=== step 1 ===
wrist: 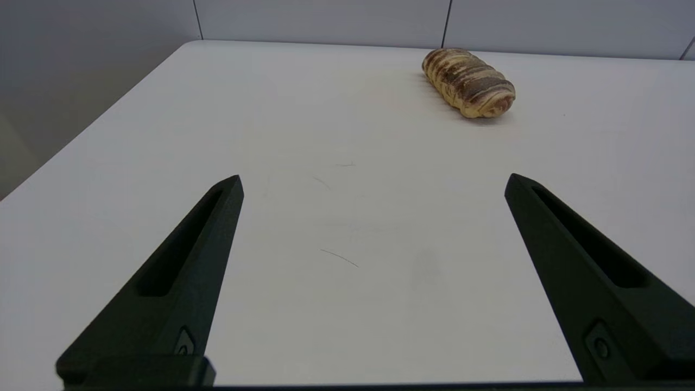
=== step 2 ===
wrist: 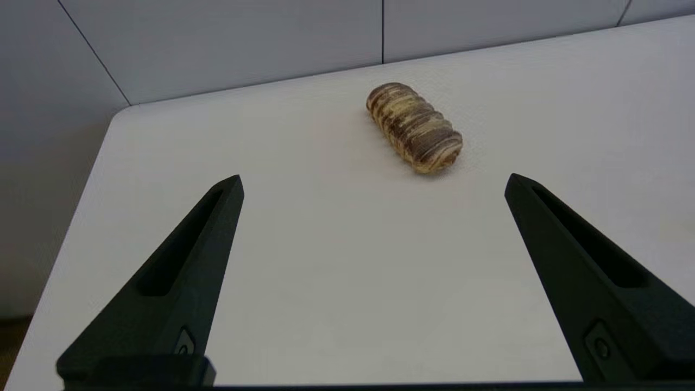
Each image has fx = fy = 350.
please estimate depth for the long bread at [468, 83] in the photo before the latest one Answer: Roughly 40.0 cm.
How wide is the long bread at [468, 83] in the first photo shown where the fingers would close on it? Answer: That'd be about 6.6 cm.
